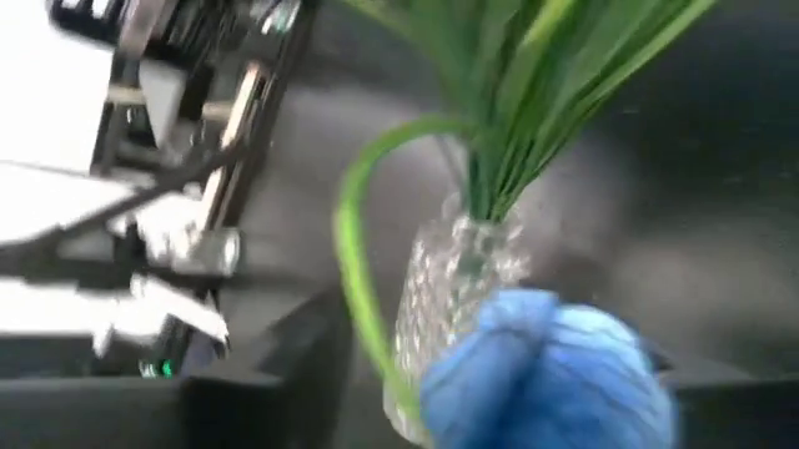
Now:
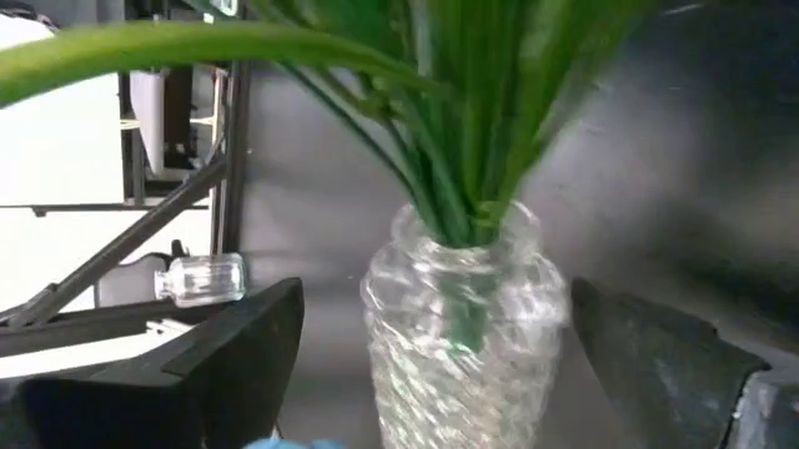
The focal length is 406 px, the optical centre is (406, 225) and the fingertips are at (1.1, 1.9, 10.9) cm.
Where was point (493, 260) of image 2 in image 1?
[496, 233]
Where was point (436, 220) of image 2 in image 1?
[471, 203]
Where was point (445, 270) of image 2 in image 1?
[469, 230]
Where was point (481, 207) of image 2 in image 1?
[500, 199]
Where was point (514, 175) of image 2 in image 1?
[523, 184]
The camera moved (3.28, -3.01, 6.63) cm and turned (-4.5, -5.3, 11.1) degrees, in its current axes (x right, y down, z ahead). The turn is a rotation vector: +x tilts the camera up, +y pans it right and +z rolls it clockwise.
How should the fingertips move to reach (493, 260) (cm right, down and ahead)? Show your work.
In image 1: (496, 233)
Lens distortion: small
Without the rotation = (496, 233) rotated by (4.5, 5.3, -11.1) degrees = (533, 179)
Shift in y = 179 − 260 = -81 px
Pixels from centre = 179 − 225 = -46 px
Depth = (focal length × move down − pixels from centre × move ahead) ÷ shift = (406 × (-3.01) − (-46) × 6.63) ÷ (-81) = (-1222.06 − (-304.98)) ÷ (-81) = -917.08 ÷ (-81) = 11.3 cm
Right of the camera = (x − centre x) × depth ÷ focal length = (493 − 406) × 11.3 ÷ 406 = 2.4 cm
Down from the camera = (y − centre y) × depth ÷ focal length = (260 − 225) × 11.3 ÷ 406 = 1.0 cm
From the fingertips = (right, down, depth) − fingertips = (2.4, 1.0, 11.3) − (1.1, 1.9, 10.9) = (1.3, -0.9, 0.4) cm
Between the fingers? maybe
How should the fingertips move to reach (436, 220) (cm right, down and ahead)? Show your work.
In image 1: (471, 203)
Lens distortion: small
Without the rotation = (471, 203) rotated by (4.5, 5.3, -11.1) degrees = (502, 154)
Shift in x = 502 − 436 = 66 px
Pixels from centre = 502 − 406 = 96 px
Depth = (focal length × move right − pixels from centre × move ahead) ÷ shift = (406 × 3.28 − 96 × 6.63) ÷ 66 = (1331.68 − 636.48) ÷ 66 = 695.2 ÷ 66 = 10.5 cm
Right of the camera = (x − centre x) × depth ÷ focal length = (436 − 406) × 10.5 ÷ 406 = 0.8 cm
Down from the camera = (y − centre y) × depth ÷ focal length = (220 − 225) × 10.5 ÷ 406 = -0.1 cm
From the fingertips = (right, down, depth) − fingertips = (0.8, -0.1, 10.5) − (1.1, 1.9, 10.9) = (-0.3, -2.0, -0.4) cm
Between the fingers? no
